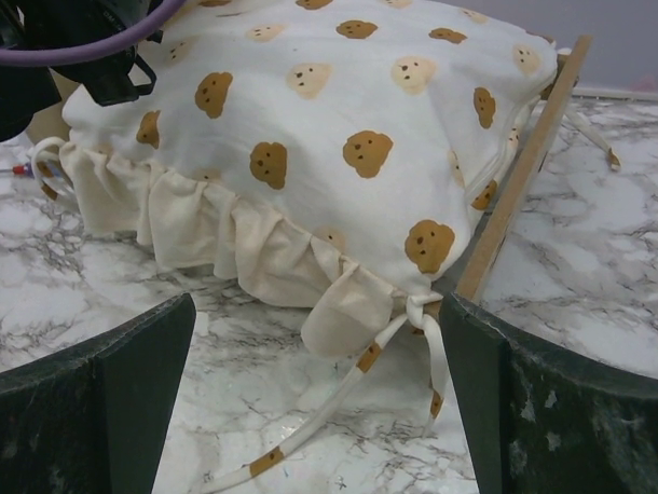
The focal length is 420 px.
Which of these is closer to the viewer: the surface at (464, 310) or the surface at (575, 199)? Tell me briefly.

The surface at (464, 310) is closer to the camera.

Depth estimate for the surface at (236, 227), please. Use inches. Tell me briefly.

It's roughly 13.7 in from the lens.

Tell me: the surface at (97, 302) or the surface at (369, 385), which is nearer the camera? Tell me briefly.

The surface at (369, 385), by the look of it.

